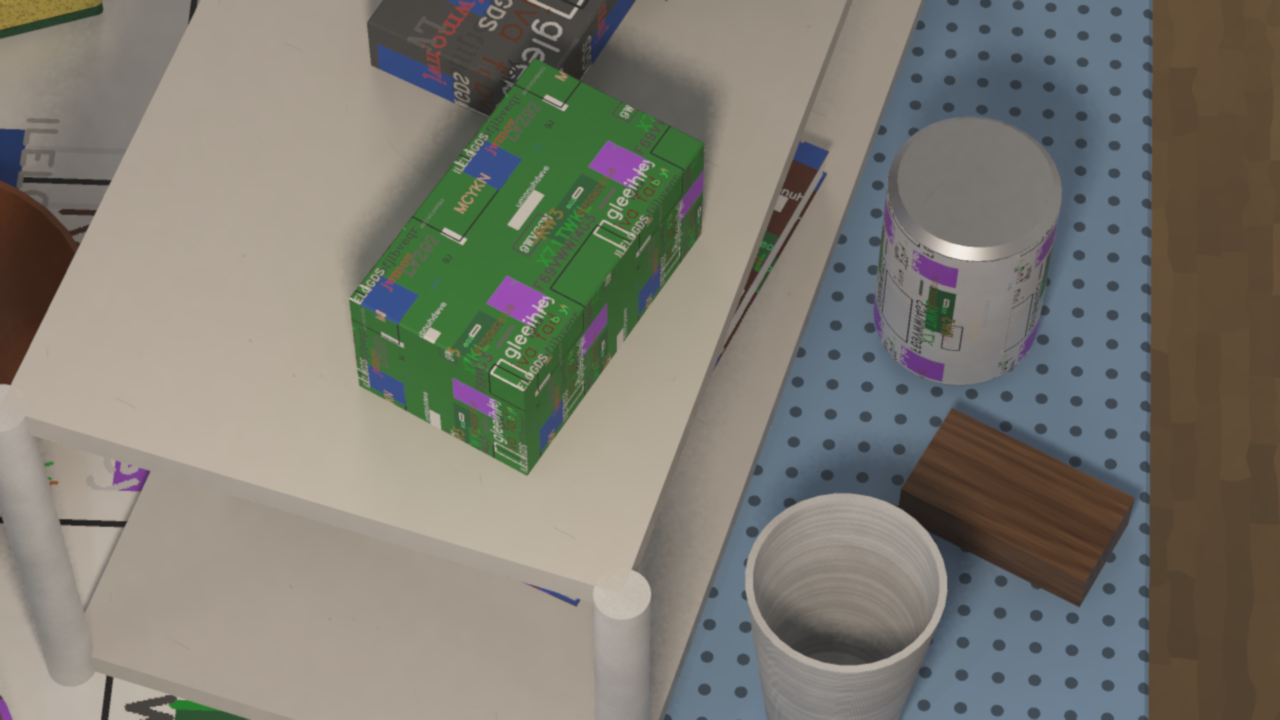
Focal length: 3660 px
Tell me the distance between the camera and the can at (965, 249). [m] Around 1.53 m.
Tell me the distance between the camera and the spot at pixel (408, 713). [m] Around 1.52 m.
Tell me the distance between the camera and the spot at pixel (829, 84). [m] Around 1.69 m.
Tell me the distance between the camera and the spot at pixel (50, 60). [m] Around 1.71 m.
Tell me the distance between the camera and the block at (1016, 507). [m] Around 1.57 m.
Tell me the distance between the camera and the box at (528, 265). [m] Around 1.33 m.
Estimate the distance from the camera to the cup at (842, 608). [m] Around 1.53 m.
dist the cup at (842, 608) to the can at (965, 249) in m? Around 0.16 m.
